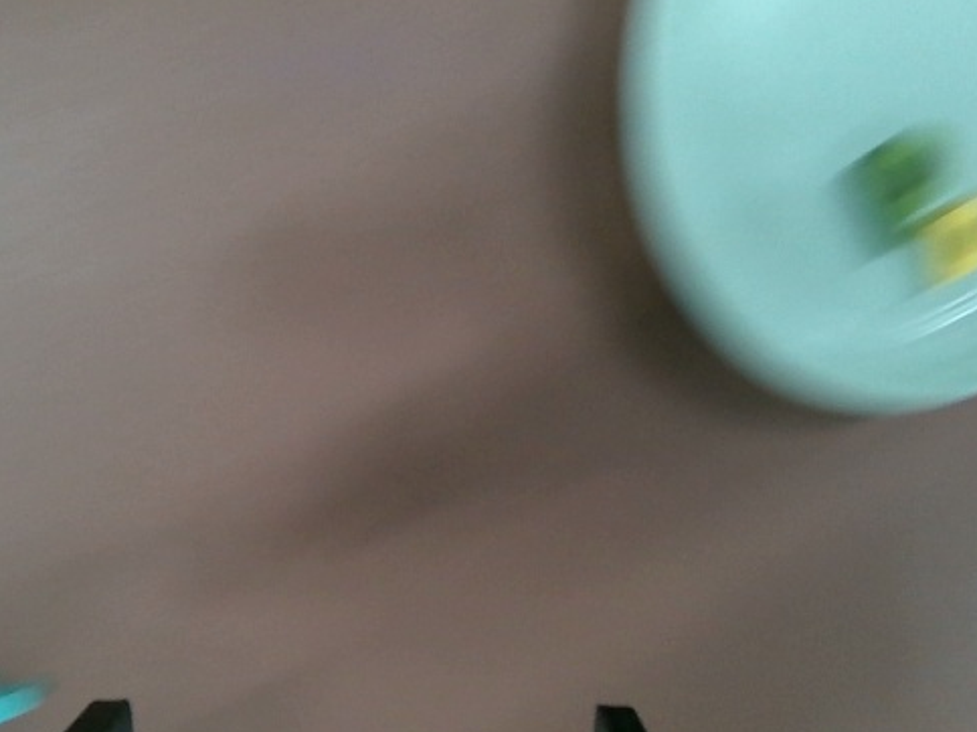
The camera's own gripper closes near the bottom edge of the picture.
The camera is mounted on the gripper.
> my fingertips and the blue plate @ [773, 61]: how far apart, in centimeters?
~21.8 centimeters
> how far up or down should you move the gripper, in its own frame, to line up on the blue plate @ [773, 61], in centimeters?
up 16.3 centimeters
